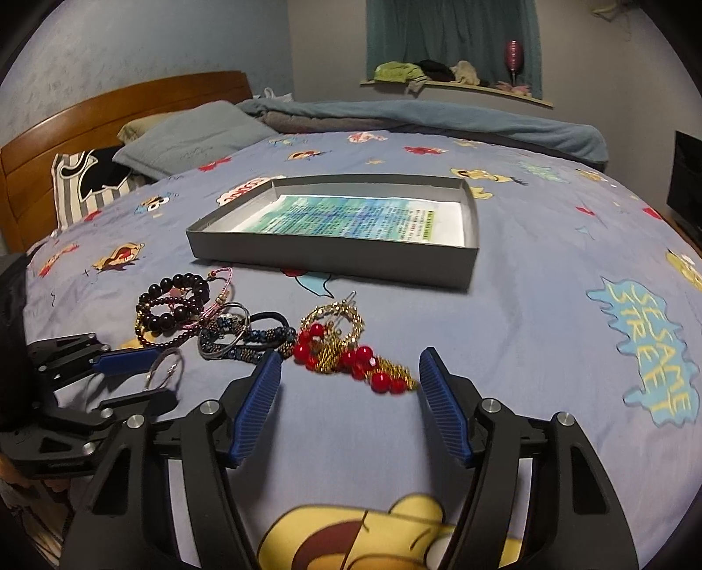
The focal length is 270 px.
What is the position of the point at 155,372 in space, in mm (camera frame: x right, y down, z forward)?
(-138, 61, 152)

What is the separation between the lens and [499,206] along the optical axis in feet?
1.01

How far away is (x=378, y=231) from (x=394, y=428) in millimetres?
204

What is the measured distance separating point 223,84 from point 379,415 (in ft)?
6.35

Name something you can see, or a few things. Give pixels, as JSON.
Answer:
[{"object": "wooden headboard", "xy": [109, 119]}]

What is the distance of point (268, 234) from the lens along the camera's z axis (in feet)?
0.71

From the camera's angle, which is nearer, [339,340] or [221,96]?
[339,340]

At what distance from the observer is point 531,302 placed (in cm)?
16.4

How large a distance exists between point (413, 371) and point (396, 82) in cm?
236.3

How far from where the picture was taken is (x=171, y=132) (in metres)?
0.76

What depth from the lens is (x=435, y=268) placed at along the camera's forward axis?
18.4 centimetres

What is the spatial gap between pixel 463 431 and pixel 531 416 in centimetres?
7.3

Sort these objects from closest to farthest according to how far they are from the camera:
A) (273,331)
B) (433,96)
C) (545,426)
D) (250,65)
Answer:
1. (545,426)
2. (273,331)
3. (250,65)
4. (433,96)

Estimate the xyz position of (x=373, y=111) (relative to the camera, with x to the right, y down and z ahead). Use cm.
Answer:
(11.3, -76.8, 98.8)

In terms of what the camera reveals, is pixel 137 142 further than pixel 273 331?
Yes

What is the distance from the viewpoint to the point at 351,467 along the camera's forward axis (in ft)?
0.33

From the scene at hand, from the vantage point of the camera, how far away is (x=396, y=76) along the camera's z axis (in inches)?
64.01

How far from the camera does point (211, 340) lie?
0.17 metres
